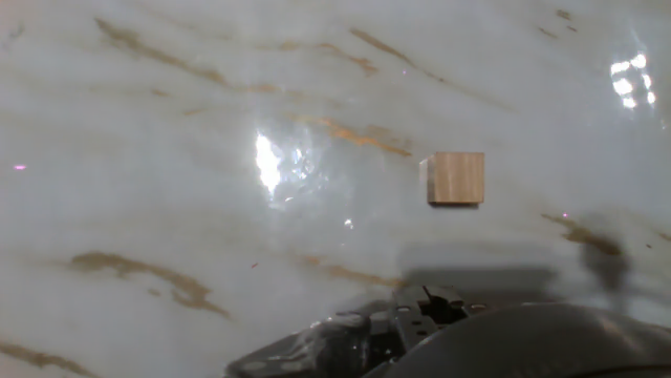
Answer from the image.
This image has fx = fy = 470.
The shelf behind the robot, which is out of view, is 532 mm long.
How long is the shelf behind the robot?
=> 532 mm
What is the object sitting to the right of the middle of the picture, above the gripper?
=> It is a small wooden block.
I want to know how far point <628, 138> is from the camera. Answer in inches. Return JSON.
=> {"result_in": 12.4}
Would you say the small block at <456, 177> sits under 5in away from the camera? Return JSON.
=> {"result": false}
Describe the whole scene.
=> A light wooden block rests on a shiny, pale surface with brown and gold veins. Bright reflections of lights show on the surface, and part of a dark gripper and its shadow appear along the bottom edge.
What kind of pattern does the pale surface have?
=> It has a marble-like pattern with brownish-gold streaks.
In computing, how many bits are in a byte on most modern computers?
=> Eight bits
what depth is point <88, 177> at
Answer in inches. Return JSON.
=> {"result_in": 12.4}
